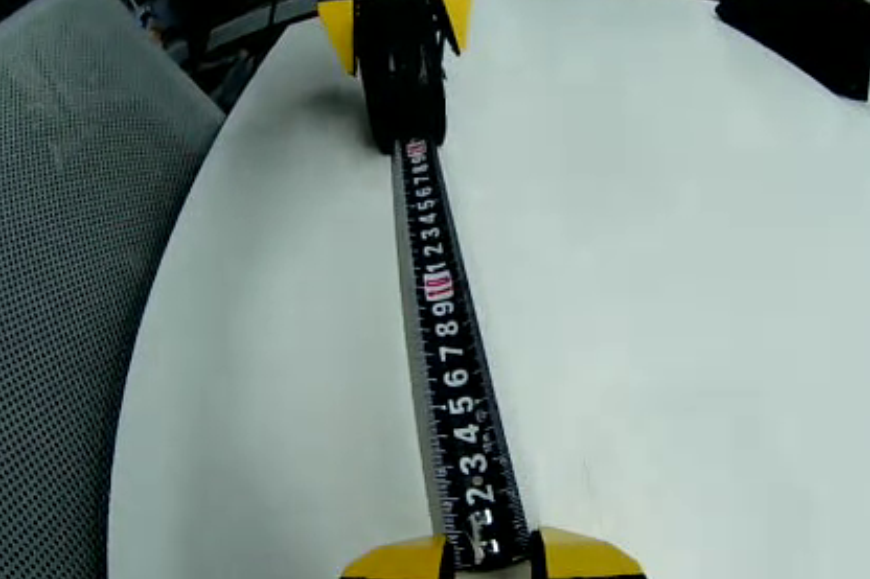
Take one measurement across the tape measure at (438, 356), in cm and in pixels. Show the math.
Actual size ~ 2.5 cm
Opposite edges: (413, 363), (483, 346)
Apparent size = sqrt((483 - 413)**2 + (363 - 346)**2) = 72 px
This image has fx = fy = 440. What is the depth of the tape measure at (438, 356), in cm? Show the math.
Distance = focal length * actual size / apparent size = 440 * 2.5 / 72 = 15.3 cm
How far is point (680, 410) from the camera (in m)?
0.145
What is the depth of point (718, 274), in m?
0.178
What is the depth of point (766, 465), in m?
0.130
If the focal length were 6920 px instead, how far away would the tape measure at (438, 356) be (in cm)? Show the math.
Distance = focal length * actual size / apparent size = 6920 * 2.5 / 72 = 240.3 cm
